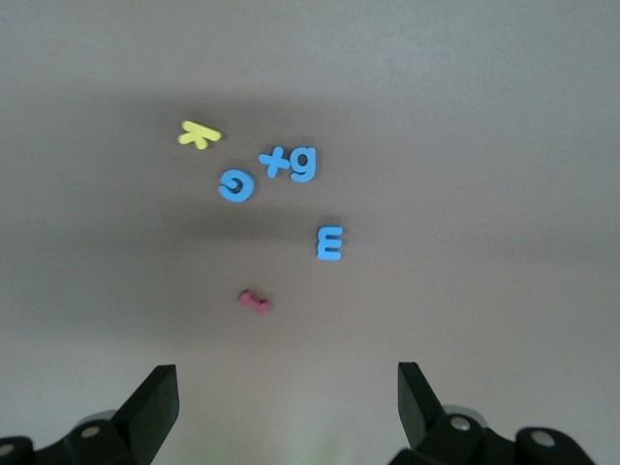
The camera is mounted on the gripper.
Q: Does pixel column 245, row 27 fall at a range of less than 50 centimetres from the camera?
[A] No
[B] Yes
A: B
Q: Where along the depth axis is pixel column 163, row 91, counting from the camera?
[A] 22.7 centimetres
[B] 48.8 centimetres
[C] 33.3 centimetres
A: C
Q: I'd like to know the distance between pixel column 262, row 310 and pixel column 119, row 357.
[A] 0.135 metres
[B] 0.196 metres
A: B
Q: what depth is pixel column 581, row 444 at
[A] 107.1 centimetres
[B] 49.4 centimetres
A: B
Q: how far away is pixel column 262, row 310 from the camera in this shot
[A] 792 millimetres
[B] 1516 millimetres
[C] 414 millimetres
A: C
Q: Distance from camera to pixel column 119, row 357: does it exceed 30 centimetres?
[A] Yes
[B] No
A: A
